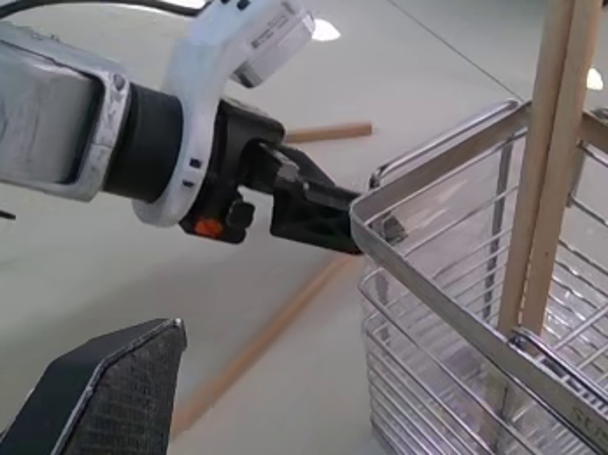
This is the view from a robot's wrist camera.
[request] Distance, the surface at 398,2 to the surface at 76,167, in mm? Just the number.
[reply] 379
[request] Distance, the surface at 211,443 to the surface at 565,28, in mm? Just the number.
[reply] 214
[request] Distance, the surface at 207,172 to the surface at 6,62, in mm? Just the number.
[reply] 89
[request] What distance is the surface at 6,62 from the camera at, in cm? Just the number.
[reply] 25.2
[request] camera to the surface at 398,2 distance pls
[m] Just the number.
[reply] 0.578
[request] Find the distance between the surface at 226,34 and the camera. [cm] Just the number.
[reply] 28.9
